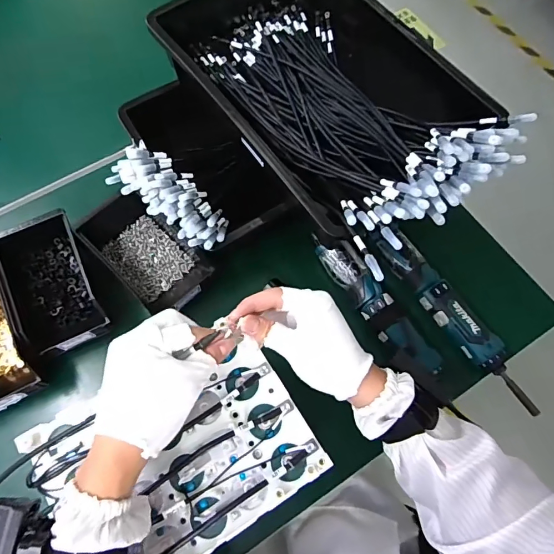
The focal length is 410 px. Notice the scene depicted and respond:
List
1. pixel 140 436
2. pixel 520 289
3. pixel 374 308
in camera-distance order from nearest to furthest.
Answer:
pixel 140 436 < pixel 374 308 < pixel 520 289

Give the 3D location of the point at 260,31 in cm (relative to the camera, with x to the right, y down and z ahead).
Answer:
(-2.6, -37.8, 64.5)

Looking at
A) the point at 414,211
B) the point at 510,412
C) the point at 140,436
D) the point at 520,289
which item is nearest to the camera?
the point at 140,436

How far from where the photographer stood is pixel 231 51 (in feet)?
2.127

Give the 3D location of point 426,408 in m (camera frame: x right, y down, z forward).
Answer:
(0.135, 0.119, 0.372)

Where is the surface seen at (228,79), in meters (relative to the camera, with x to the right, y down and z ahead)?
(-0.072, -0.293, 0.618)

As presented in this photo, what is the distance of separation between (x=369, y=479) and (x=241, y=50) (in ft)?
2.185

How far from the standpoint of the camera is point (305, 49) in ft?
2.112

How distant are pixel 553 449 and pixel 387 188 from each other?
1.960 m

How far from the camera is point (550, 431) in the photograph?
1835mm

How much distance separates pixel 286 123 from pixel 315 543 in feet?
1.849

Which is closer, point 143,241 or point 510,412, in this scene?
point 143,241

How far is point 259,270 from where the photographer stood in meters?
0.598

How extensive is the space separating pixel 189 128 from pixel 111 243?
0.212 metres

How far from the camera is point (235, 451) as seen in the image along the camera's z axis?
38.3 cm

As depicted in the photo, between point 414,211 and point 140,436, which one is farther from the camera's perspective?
point 414,211

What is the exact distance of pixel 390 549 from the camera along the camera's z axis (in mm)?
504

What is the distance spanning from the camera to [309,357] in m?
0.373

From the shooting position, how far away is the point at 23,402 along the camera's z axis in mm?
532

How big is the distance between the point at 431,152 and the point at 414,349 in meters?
0.242

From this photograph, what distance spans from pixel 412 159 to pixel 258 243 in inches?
9.22

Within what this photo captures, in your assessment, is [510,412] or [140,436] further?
[510,412]

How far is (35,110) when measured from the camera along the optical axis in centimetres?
74.1
